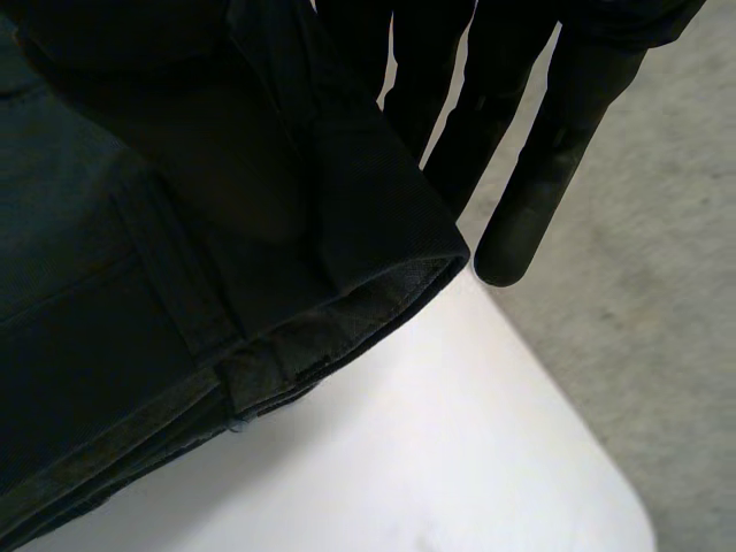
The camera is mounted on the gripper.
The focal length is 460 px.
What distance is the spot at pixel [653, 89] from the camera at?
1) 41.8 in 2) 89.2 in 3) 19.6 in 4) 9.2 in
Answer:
3
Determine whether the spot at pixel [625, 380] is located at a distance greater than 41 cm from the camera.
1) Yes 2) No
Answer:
1
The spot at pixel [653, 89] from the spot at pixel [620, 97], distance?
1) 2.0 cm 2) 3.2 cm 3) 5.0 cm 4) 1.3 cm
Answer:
2
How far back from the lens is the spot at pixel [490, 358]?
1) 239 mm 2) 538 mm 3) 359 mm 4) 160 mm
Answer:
2
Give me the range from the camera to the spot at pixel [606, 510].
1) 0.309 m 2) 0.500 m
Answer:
2
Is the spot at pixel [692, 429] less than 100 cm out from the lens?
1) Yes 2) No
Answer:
1
